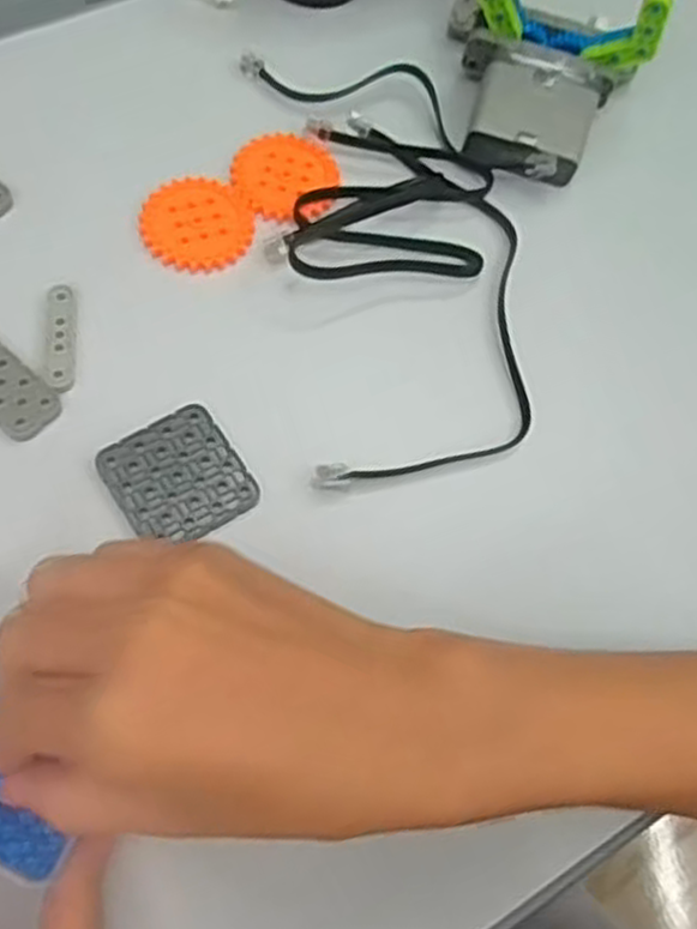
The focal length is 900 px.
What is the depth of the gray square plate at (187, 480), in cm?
35.7
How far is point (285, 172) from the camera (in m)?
0.42
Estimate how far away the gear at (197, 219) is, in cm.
41.0
